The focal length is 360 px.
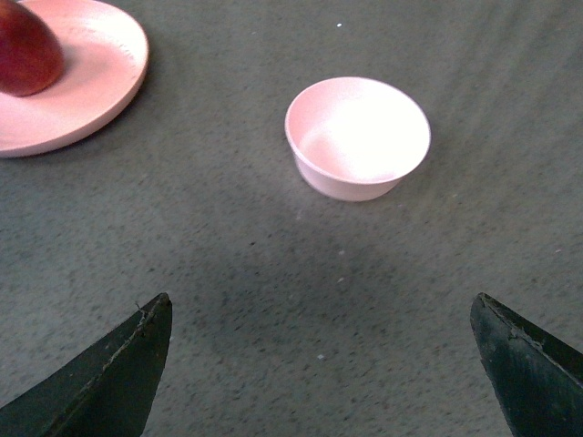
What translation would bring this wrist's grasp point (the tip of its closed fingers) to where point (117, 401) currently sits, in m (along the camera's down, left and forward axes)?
(0.014, 0.044, -0.026)

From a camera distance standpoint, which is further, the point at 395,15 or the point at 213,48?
the point at 395,15

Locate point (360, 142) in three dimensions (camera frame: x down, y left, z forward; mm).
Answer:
(-79, -67, 355)

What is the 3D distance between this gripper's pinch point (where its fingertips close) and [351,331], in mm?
171

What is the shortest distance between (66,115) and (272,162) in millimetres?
208

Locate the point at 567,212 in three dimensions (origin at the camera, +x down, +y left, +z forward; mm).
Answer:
(-9, -249, 325)

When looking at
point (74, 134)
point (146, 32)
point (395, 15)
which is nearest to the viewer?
point (74, 134)

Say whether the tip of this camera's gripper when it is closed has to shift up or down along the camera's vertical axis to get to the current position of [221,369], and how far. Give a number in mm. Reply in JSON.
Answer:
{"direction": "down", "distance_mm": 75}

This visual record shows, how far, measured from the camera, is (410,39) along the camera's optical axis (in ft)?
1.487

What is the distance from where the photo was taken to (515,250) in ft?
0.989

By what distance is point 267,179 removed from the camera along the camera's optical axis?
1.063 feet

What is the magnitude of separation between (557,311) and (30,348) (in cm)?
37.9

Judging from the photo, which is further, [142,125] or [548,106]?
[548,106]

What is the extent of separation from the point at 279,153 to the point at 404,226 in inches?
5.16

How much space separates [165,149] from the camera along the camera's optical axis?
33.5cm

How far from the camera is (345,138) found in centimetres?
35.5

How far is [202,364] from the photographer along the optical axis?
0.241 m

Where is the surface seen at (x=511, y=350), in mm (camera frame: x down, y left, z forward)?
(30, -51, 84)

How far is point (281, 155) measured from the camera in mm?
340

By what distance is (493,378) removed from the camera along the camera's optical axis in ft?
0.298

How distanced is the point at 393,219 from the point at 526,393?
0.237m

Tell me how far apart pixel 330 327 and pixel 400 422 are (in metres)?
0.074

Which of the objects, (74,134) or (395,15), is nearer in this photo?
(74,134)

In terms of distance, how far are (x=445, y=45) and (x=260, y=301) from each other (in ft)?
1.317

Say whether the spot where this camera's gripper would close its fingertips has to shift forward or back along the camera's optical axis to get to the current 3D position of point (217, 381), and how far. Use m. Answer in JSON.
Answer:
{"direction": "forward", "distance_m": 0.136}

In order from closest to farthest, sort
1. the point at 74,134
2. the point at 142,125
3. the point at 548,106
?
the point at 74,134, the point at 142,125, the point at 548,106

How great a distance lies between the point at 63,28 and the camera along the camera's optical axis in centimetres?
41.6
